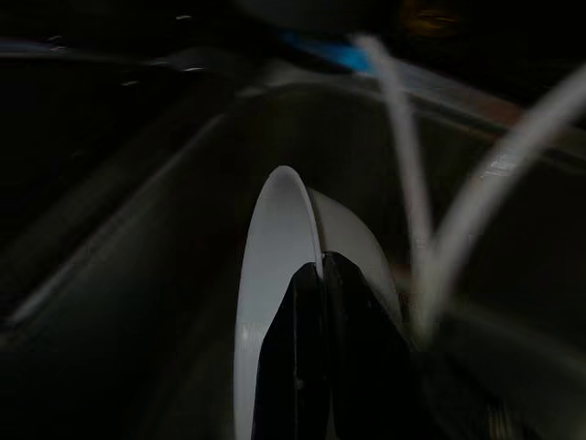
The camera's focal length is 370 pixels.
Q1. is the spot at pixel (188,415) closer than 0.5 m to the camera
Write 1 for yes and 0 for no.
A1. 1

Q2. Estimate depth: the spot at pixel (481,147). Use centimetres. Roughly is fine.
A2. 25 cm, roughly.

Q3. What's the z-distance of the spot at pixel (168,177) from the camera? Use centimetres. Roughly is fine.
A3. I'd estimate 20 cm.

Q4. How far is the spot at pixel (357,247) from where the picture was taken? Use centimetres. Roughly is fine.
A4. About 11 cm from the camera.

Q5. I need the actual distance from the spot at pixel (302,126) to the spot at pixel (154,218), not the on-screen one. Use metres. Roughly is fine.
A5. About 0.12 m apart.

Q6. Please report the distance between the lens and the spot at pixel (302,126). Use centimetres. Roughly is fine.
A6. Approximately 27 cm.

